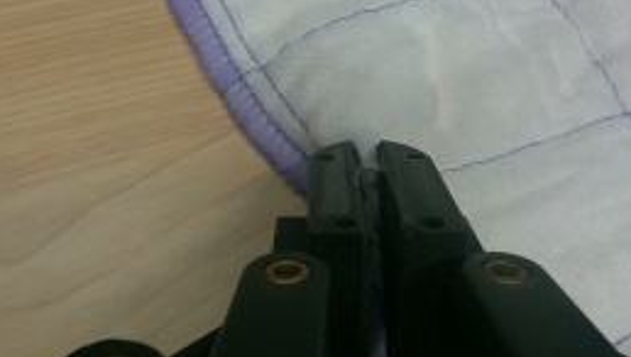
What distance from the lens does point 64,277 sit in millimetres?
105

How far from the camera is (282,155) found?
0.113m

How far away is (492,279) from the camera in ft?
0.228

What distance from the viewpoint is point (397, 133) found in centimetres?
11.0

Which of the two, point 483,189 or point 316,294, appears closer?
point 316,294

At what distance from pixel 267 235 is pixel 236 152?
0.021 m

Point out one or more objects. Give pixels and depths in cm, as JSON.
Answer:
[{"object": "purple hem", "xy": [218, 62], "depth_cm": 12.9}]

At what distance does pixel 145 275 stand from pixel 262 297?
4.9 cm

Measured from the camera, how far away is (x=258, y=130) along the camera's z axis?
0.120 meters

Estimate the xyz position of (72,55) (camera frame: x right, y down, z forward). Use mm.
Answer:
(-59, -30, 128)

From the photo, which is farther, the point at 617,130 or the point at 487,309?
the point at 617,130

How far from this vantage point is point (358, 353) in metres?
0.079

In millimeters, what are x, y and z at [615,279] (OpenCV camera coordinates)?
(56, 19, 98)

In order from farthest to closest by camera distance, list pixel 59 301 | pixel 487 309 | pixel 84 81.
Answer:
pixel 84 81 → pixel 59 301 → pixel 487 309

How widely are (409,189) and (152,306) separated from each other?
55 millimetres

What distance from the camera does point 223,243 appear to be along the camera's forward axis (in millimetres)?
110

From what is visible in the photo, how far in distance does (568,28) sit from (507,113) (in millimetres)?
45

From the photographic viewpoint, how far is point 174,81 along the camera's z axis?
12.6 centimetres
